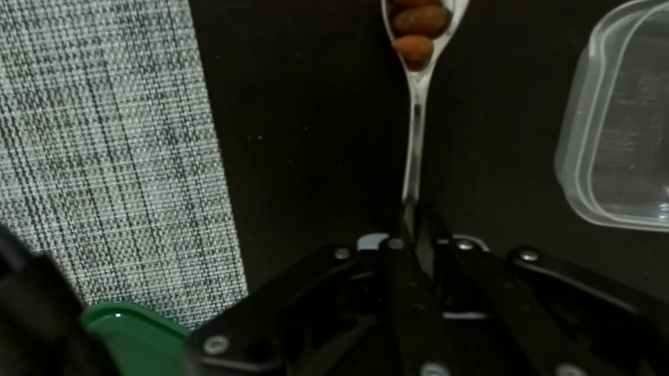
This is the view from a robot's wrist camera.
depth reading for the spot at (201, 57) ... 15.9 cm
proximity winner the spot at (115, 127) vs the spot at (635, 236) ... the spot at (115, 127)
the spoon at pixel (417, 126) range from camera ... 16.8 cm
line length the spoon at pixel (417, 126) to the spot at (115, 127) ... 12.9 cm
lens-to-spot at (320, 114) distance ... 16.9 cm
